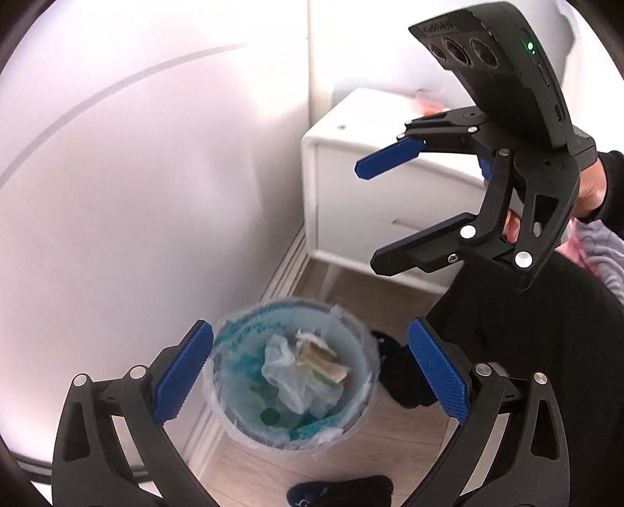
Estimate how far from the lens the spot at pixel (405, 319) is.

approx. 27.2 in

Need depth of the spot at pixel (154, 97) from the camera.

approx. 7.0 in

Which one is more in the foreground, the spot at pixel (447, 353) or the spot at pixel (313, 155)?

the spot at pixel (447, 353)

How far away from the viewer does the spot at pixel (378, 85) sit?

approx. 17.8 in

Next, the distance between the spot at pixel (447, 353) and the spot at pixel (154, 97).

approx. 12.6 in

